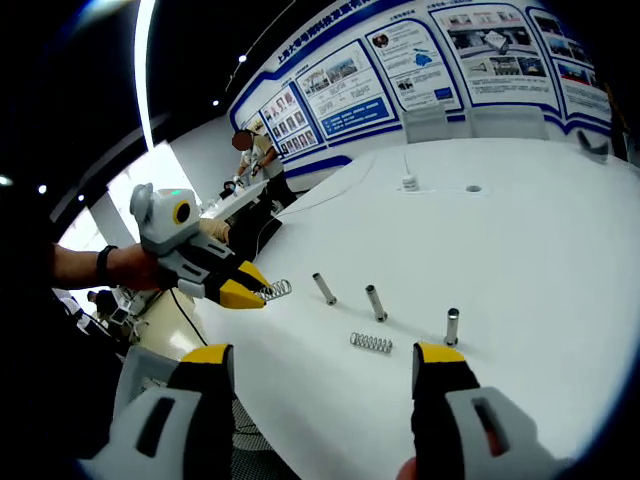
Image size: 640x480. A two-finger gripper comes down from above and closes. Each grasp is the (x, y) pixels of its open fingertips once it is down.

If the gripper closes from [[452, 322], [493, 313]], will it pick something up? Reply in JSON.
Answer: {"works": false, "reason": "finger_hits_object"}

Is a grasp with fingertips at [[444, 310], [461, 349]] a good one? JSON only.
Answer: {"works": true}

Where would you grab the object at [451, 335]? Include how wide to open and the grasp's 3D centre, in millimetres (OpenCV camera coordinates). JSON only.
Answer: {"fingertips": [[430, 333], [473, 324]], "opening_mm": 47, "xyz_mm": [128, 82, 171]}

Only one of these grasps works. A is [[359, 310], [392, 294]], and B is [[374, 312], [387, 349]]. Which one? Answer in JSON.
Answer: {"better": "A", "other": "finger_hits_object"}

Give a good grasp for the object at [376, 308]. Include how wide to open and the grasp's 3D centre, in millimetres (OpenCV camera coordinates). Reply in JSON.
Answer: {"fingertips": [[369, 320], [382, 289]], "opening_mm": 48, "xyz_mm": [64, 69, 245]}

